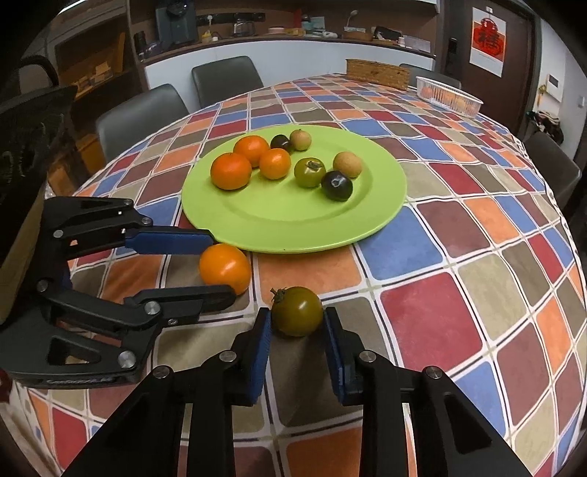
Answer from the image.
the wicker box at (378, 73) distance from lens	25 inches.
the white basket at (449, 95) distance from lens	19 inches.
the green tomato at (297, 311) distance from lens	4 inches.
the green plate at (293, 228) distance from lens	6 inches.
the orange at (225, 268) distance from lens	5 inches.
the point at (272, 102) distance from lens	18 inches.
